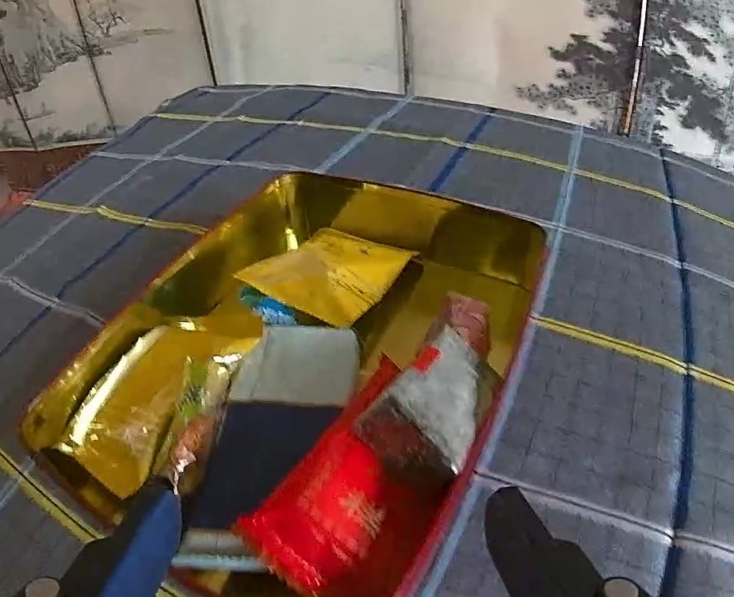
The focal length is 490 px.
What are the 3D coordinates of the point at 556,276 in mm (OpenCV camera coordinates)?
(124, -17, 303)

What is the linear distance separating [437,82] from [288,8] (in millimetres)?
385

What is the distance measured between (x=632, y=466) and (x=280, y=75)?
1159 millimetres

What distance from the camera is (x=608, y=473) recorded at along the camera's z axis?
197 millimetres

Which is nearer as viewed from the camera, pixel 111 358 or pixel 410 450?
pixel 410 450

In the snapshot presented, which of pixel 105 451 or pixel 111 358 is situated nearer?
pixel 105 451

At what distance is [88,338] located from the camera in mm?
279

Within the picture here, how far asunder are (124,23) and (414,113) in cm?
109.3

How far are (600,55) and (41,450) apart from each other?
40.39 inches

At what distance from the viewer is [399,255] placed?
0.288 m

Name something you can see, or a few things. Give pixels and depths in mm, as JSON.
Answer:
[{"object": "red packet", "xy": [330, 506], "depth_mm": 144}, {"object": "gold packet", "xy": [133, 411], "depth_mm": 186}]

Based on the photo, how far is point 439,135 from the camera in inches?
18.76

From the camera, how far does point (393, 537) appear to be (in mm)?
147

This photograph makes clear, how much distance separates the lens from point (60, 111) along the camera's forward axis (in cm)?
141.0

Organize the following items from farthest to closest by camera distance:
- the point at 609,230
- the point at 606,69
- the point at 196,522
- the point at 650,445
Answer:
the point at 606,69 → the point at 609,230 → the point at 650,445 → the point at 196,522

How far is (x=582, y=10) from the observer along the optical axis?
29.61 inches

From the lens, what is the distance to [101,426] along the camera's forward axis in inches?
7.26

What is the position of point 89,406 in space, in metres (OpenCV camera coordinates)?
(-0.128, 0.047, 0.196)
